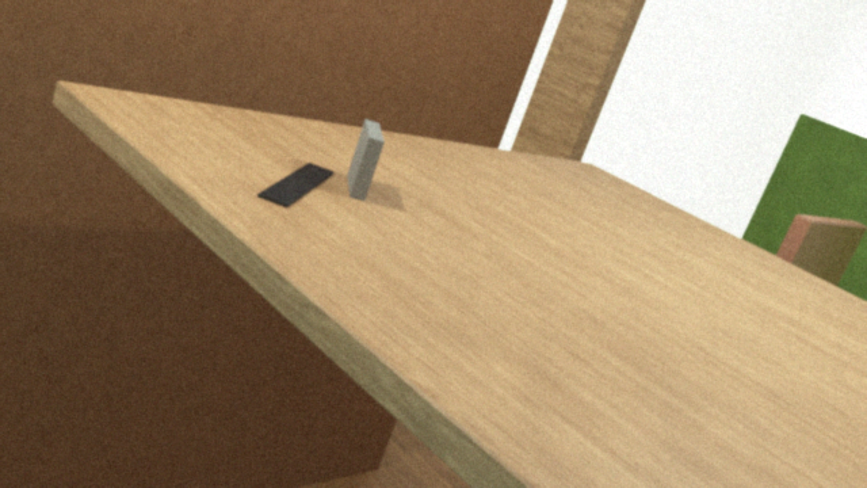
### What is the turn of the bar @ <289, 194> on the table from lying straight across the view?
~81°

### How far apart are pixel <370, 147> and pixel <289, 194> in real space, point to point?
~4.3 inches

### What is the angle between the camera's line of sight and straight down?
~73°

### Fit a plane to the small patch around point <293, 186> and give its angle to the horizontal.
~0°

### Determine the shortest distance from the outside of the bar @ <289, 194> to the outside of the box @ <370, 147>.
~0.6 inches

